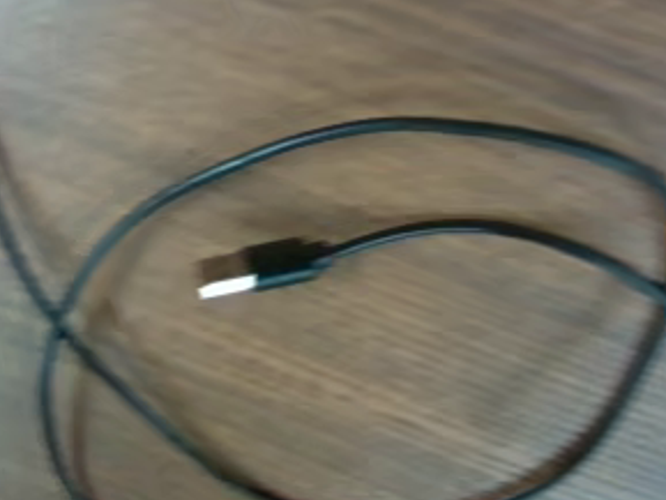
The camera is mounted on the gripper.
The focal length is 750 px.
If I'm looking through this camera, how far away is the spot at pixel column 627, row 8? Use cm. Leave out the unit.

18.5

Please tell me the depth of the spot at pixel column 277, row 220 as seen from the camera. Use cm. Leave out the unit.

20.3

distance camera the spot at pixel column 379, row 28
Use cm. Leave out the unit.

18.7

